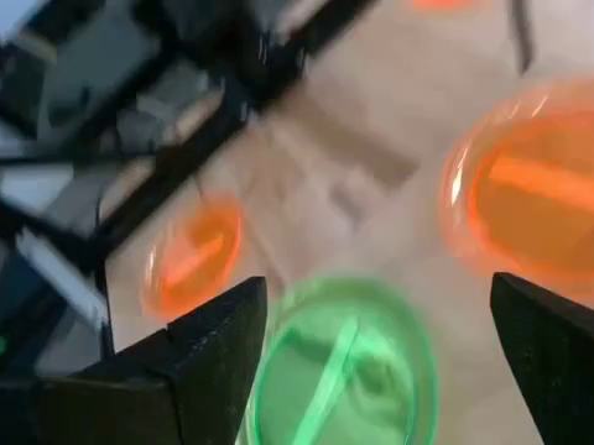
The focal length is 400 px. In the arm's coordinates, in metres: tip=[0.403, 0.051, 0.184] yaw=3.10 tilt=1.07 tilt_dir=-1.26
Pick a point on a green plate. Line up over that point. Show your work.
Green plate: pixel (347, 385)
Spot straight below the gripper: (512, 395)
Error right in the picture ≈ -0.100 m
Error up in the picture ≈ 0.017 m
Picture right, in the arm's axes = (cos(yaw), sin(yaw)) = (cos(3.10), sin(3.10)) = (-0.999, 0.042)
Picture up, in the arm's axes = (-sin(yaw), cos(yaw)) = (-0.042, -0.999)
Move = error right × picture right + error up × picture up = -0.100 × (-0.999, 0.042) + 0.017 × (-0.042, -0.999) = (0.099, -0.021) m
New position = tip + move = (0.403, 0.051) + (0.099, -0.021) = (0.502, 0.030) m
Distance to move = √(0.099² + (-0.021)²) = 0.101 m
Already lined up (within 0.02 m)? 0.101 ≥ 0.02, so no
